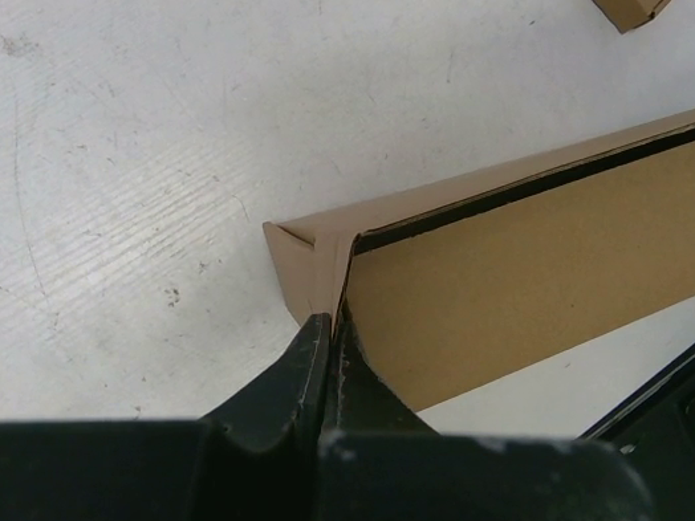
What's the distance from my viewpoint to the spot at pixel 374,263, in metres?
0.174 metres
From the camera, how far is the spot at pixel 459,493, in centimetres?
3.0 centimetres
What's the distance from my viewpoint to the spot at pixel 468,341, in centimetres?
18.3 centimetres
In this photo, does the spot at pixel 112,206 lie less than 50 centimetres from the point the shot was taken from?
yep
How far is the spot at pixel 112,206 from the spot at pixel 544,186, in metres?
0.255 metres
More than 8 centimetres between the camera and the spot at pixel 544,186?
yep
